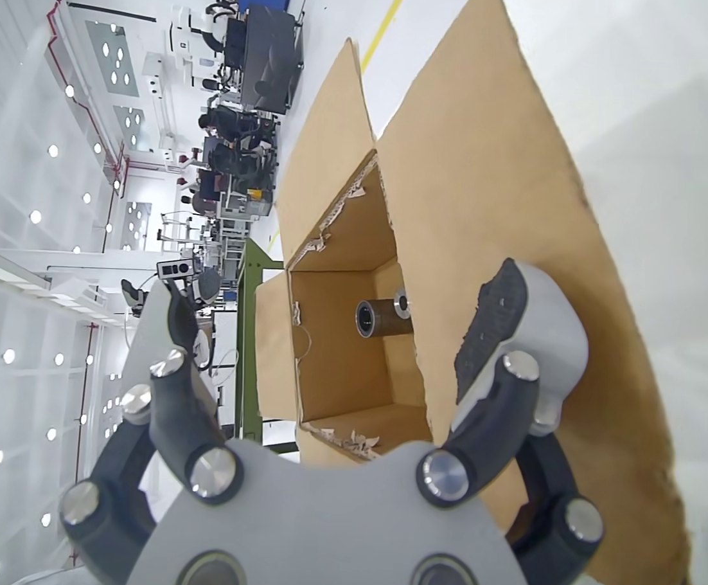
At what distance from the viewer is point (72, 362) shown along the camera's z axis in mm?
5511

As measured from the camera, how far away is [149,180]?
6235 mm

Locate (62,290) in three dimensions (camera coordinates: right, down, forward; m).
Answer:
(-4.719, -0.005, 4.534)

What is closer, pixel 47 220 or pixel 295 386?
pixel 295 386

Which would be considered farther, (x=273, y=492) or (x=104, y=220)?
(x=104, y=220)

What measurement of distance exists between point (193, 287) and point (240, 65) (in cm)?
434.6

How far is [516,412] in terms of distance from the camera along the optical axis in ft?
0.23

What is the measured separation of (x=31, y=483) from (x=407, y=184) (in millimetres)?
7200

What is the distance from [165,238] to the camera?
19.334ft

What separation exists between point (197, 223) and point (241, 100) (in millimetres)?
2904

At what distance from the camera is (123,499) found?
6.4cm

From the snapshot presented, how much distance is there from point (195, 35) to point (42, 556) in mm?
7966

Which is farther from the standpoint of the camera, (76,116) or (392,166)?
(76,116)

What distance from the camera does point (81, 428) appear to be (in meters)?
5.53

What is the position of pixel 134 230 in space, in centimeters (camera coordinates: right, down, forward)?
(-469.6, -128.4, 607.7)

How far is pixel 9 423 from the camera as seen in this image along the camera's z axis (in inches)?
155.41

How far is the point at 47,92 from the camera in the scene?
155.19 inches

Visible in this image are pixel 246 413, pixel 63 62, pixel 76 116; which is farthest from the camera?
pixel 76 116

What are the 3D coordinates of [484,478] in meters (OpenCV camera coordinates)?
(0.025, 0.036, 0.061)

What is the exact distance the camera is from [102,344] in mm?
6049

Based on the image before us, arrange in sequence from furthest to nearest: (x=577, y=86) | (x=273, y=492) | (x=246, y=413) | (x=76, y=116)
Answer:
(x=76, y=116)
(x=246, y=413)
(x=577, y=86)
(x=273, y=492)

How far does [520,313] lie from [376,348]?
466 mm

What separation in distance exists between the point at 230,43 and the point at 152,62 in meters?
3.09
